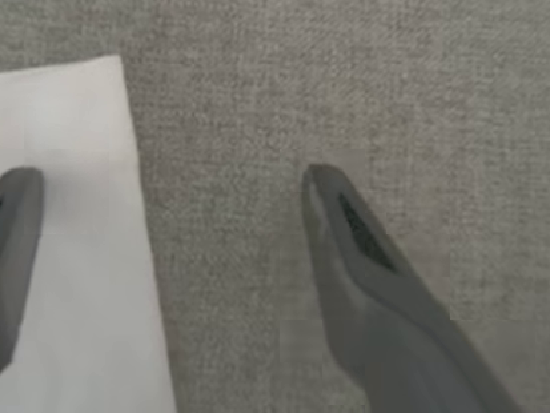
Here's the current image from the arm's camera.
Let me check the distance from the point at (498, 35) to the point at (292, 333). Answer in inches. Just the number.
2.5
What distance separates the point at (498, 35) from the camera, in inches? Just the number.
4.7
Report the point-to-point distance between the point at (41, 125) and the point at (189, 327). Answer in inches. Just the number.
1.7
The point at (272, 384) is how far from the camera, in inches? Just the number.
4.7
